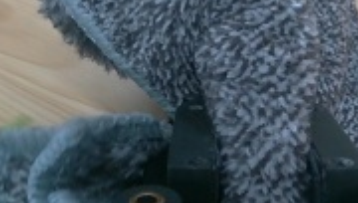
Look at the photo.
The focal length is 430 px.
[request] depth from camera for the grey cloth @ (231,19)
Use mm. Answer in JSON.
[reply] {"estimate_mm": 89}
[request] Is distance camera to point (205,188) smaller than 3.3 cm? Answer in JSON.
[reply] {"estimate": false}
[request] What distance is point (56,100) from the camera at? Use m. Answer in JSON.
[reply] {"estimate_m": 0.182}
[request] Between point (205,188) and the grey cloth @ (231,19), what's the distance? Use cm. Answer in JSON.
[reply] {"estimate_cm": 3.6}
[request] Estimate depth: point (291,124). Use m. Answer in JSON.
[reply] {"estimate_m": 0.080}
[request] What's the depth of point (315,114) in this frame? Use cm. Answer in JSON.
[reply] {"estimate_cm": 9.1}
